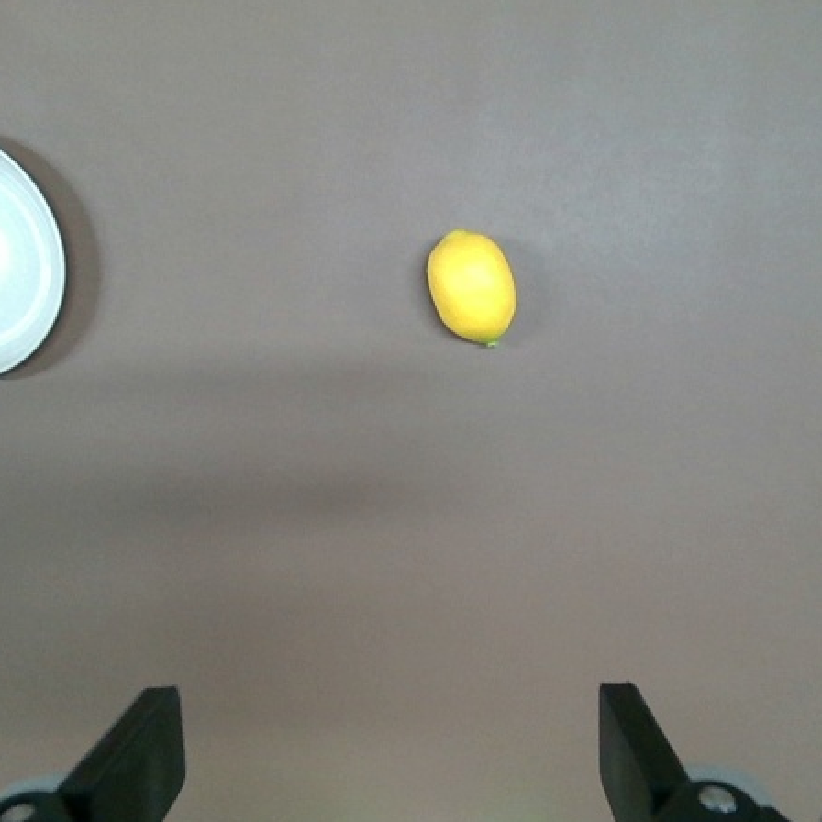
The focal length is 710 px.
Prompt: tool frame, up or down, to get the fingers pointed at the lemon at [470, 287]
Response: up

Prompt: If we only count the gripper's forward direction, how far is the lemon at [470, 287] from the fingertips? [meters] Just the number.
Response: 0.375

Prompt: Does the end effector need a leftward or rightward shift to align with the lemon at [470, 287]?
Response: right

